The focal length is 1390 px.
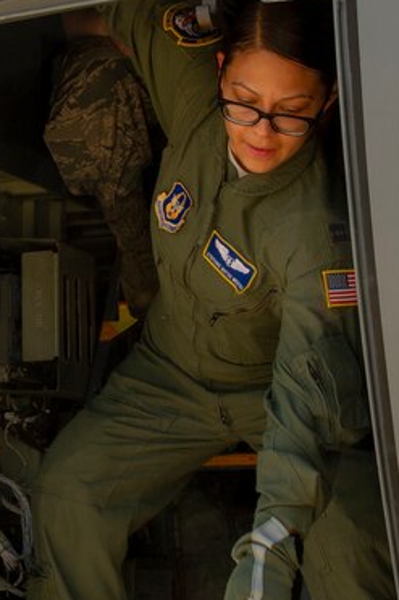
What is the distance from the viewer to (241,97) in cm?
305

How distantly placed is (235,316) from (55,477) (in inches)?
24.8

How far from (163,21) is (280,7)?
421 millimetres

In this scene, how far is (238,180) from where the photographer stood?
3132mm

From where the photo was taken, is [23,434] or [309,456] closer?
[309,456]

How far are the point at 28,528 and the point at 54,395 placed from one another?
1.77ft

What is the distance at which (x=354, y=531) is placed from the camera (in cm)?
314

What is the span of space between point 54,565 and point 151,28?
1329 millimetres

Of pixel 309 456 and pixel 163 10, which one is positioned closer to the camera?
pixel 309 456

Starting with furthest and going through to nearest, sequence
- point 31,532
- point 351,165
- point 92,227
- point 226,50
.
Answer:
point 92,227 > point 31,532 > point 226,50 > point 351,165

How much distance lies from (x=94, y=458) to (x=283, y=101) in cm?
105

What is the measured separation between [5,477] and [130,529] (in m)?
0.45

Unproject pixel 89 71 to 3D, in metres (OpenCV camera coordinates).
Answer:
(-0.29, -0.61, 3.70)

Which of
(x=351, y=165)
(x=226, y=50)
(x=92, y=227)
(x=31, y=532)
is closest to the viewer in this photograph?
(x=351, y=165)

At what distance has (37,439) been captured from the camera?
13.1 ft

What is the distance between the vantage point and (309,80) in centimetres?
305

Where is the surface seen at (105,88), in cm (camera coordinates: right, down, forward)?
(-25, -56, 369)

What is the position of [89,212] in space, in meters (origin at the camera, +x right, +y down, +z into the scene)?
(-0.34, -0.27, 4.29)

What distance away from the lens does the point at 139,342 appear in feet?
12.3

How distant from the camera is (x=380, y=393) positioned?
247 cm

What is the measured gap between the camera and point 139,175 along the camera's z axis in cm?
381

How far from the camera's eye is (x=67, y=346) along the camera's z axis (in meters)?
4.12

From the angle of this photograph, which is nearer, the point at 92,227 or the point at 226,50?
the point at 226,50
